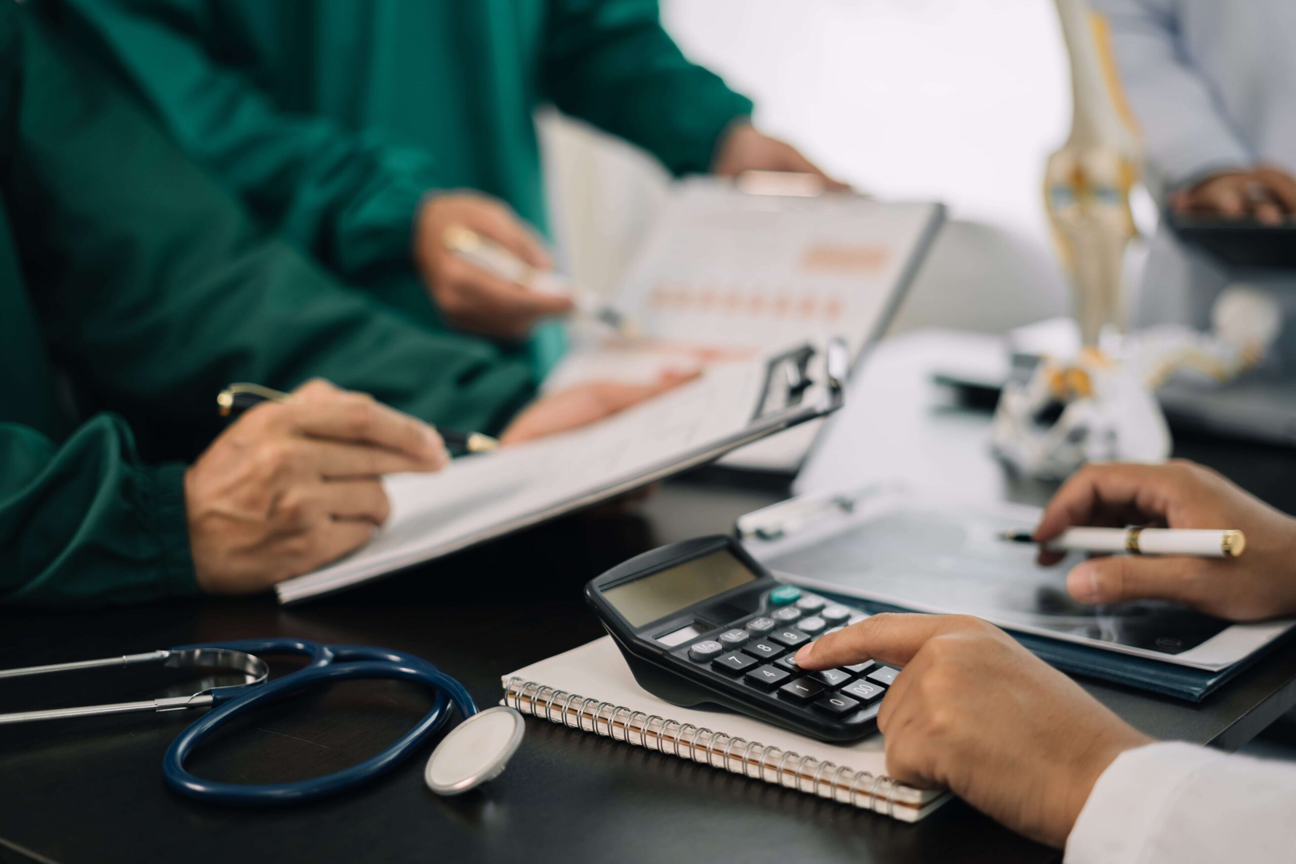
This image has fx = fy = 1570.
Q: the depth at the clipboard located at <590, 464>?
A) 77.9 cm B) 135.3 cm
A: A) 77.9 cm
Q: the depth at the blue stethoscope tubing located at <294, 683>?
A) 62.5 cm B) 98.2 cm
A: A) 62.5 cm
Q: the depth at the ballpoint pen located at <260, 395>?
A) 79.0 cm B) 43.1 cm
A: A) 79.0 cm
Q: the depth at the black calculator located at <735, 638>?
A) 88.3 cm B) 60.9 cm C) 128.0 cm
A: B) 60.9 cm
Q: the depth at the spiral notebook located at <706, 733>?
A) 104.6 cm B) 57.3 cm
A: B) 57.3 cm
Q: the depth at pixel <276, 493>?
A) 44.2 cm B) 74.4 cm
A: B) 74.4 cm
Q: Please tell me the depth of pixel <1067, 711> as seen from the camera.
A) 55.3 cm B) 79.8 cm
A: A) 55.3 cm
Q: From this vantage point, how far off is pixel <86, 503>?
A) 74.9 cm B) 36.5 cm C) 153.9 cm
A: A) 74.9 cm
